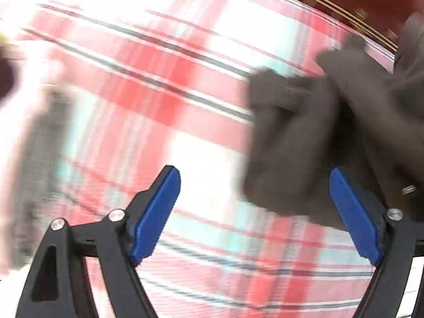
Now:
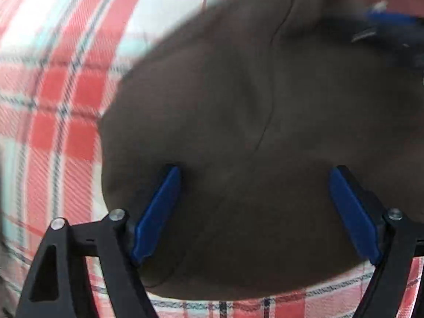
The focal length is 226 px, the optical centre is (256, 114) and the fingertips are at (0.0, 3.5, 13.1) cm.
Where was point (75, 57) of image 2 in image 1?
[167, 38]
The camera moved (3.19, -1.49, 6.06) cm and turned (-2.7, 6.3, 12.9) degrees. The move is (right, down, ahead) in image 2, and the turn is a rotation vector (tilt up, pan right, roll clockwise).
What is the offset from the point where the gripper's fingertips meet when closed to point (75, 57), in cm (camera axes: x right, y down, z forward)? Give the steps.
In image 1: (167, 38)
Lens distortion: too large to triangulate
Depth: about 17.4 cm
Right of the camera: about -18.9 cm
Down from the camera: about -6.0 cm
Offset = (right, down, depth) - fingertips = (-18.9, -6.0, 17.4) - (0.0, 3.5, 13.1) = (-18.9, -9.5, 4.3) cm
Between the fingers? no
